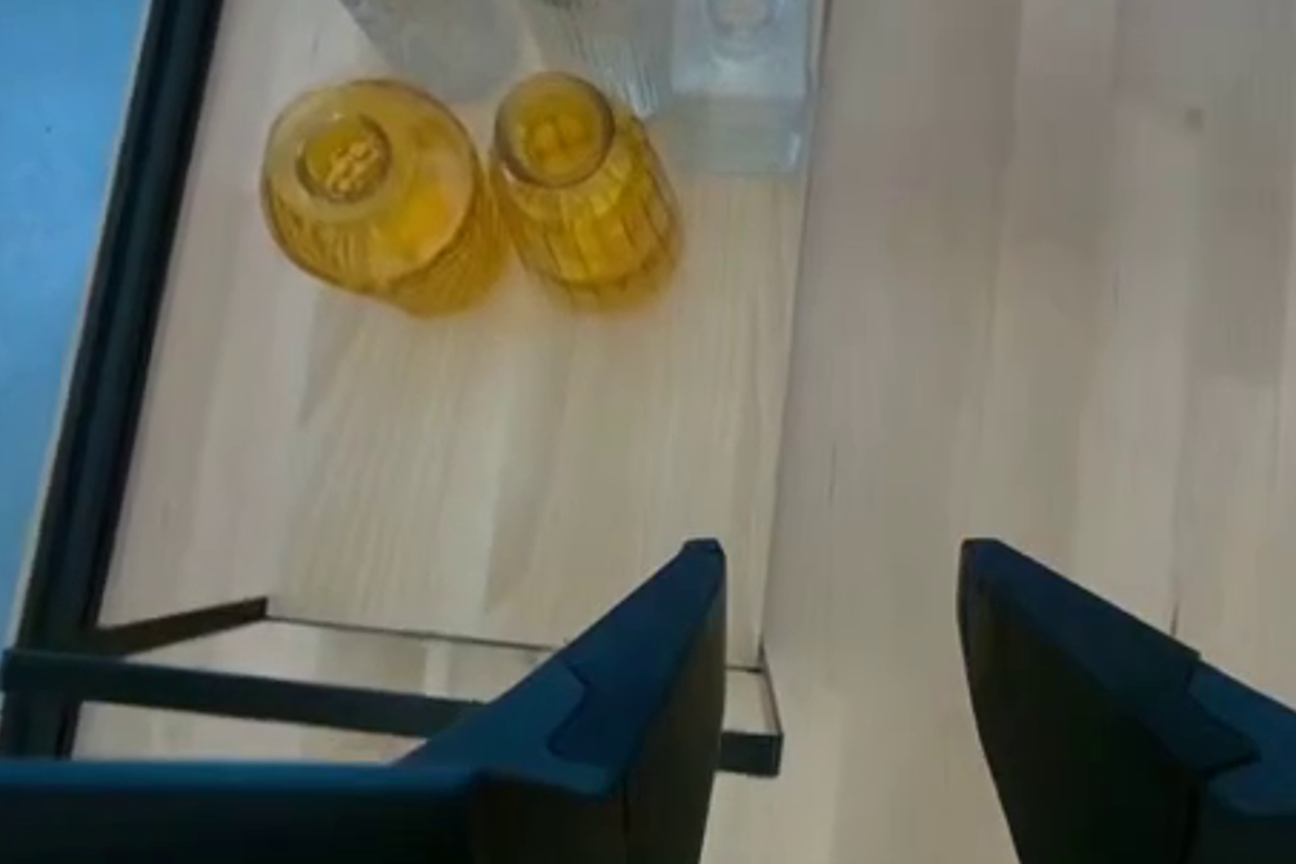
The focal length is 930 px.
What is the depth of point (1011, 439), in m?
0.43
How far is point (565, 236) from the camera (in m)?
0.30
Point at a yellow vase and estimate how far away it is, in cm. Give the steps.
Location: (585, 195)
Opposite edges: (508, 227), (654, 154)
Apparent span = √((654 - 508)² + (227 - 154)²) = 163 px
Real span ≈ 5.3 cm
Depth = focal length · real span / apparent span = 930 · 5.3 / 163 = 30.2 cm
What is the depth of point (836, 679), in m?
0.41
